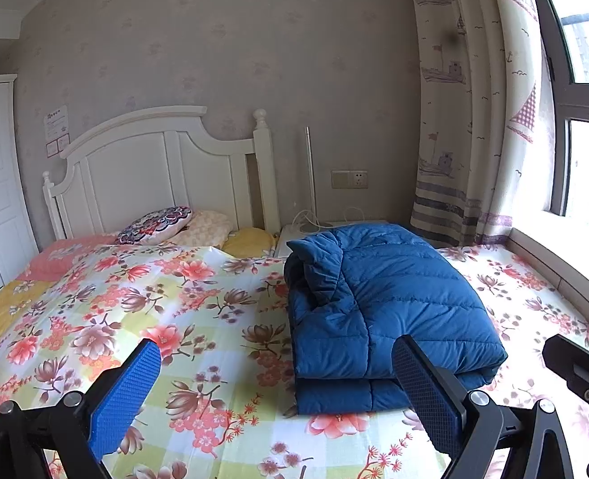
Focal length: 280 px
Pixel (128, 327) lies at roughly 37.0cm from the camera.
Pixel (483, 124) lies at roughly 65.9cm from the camera.
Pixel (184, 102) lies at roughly 113.9cm from the camera.
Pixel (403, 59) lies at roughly 104.7cm from the camera.
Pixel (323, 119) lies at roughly 117.0cm from the camera.
